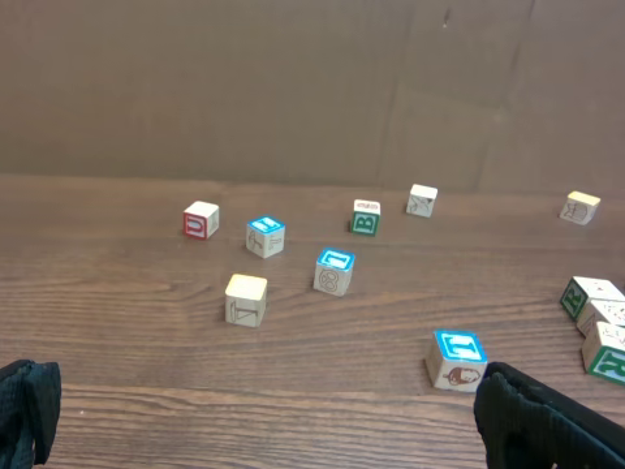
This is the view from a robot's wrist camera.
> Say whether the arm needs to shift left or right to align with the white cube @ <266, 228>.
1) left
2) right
2
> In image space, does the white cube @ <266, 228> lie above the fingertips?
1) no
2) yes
2
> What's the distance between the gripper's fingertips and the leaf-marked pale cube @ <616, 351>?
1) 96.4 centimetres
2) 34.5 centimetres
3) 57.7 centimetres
2
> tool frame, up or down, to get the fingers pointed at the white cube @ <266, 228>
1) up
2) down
2
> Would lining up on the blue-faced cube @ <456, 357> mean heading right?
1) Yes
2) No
1
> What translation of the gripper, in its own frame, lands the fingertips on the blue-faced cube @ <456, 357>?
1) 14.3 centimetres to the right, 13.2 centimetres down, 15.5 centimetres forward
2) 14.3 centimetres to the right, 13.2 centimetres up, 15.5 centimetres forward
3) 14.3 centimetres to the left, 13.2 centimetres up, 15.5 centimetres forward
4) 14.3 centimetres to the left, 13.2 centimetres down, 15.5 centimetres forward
1
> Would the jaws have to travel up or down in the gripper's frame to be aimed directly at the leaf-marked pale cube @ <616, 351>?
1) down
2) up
1
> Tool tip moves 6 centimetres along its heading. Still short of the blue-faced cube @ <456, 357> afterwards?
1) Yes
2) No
1
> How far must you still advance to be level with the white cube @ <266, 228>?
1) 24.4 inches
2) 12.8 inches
2
